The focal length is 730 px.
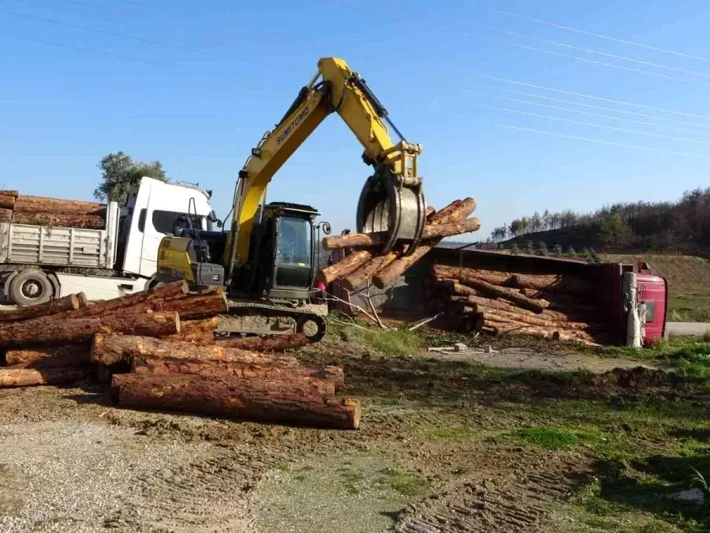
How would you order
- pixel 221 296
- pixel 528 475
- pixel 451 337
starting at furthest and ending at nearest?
1. pixel 451 337
2. pixel 221 296
3. pixel 528 475

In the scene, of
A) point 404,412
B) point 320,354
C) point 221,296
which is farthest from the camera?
point 320,354

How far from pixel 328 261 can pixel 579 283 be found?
6993 millimetres

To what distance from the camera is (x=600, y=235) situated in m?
49.9

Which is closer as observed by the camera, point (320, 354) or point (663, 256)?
point (320, 354)

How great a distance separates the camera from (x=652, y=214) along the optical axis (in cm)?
5333

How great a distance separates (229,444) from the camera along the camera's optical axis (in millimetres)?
6375

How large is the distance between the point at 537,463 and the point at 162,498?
9.79ft

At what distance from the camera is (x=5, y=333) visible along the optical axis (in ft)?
27.8

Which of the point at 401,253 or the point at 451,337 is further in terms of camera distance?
the point at 451,337

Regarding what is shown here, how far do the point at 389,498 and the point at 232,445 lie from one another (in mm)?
1820

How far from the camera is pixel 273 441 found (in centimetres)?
652

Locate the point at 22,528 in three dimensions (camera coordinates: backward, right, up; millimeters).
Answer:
(-4272, -1957, -1541)

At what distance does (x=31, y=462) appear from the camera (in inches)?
219

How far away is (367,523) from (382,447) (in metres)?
1.87

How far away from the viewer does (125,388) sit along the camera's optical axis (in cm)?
734

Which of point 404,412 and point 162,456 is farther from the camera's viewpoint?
point 404,412

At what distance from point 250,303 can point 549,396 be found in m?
5.09

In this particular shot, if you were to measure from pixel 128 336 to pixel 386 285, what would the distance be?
2989 mm

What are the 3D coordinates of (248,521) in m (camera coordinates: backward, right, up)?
(-4.58, -0.67, -1.60)

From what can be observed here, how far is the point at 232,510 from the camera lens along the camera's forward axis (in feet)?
15.7

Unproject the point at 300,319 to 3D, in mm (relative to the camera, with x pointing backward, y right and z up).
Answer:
(-12479, -938, -903)

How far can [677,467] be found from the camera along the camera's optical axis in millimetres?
5895
